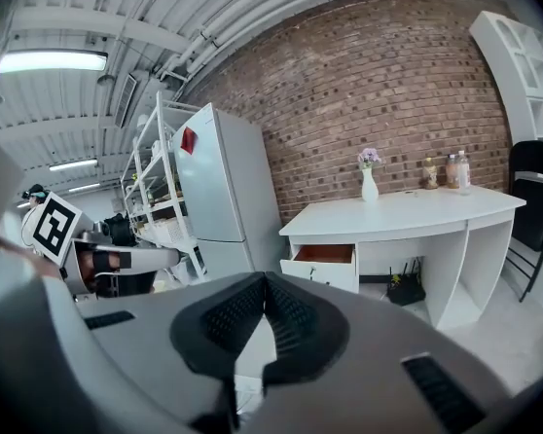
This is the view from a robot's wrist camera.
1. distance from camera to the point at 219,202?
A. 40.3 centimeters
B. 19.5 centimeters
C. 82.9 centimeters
C. 82.9 centimeters
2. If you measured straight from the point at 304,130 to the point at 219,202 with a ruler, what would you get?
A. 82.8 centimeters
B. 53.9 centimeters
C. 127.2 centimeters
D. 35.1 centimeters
A. 82.8 centimeters
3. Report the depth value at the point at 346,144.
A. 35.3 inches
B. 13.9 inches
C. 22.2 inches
A. 35.3 inches
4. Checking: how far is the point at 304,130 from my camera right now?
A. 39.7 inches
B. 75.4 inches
A. 39.7 inches
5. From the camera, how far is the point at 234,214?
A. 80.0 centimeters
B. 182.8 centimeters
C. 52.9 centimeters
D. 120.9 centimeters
A. 80.0 centimeters
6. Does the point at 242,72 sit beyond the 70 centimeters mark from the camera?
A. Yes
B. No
A. Yes
